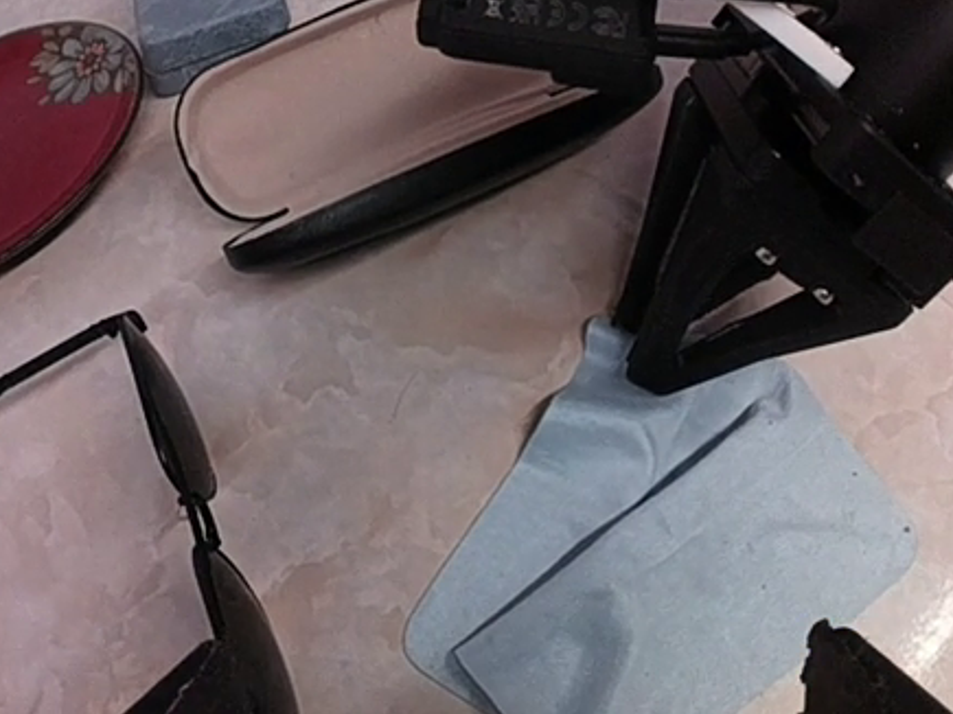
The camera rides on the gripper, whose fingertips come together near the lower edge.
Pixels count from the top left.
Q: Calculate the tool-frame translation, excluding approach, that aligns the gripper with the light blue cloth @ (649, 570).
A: right: 36 mm, down: 71 mm
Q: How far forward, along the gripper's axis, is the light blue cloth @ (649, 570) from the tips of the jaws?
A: about 89 mm
